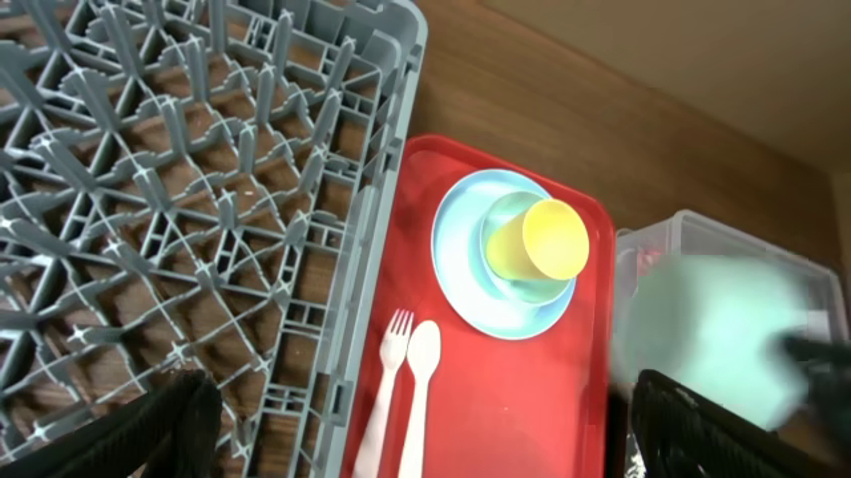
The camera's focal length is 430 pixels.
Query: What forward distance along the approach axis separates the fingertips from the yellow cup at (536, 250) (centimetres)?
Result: 27
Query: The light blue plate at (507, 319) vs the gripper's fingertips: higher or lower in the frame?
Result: Higher.
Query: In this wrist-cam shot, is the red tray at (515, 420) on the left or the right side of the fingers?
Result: right
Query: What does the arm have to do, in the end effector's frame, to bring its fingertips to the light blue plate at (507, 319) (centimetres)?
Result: 8 to the right, 20 down, 30 forward
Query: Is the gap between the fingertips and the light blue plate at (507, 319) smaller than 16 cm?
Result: No.
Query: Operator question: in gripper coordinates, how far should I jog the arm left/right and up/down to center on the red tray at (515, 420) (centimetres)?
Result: 9 to the right, 29 down
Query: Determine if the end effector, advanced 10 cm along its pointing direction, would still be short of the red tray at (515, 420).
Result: Yes.
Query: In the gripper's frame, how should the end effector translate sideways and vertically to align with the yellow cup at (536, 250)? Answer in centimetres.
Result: 10 to the right, 11 down
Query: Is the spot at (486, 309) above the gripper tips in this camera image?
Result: Yes.
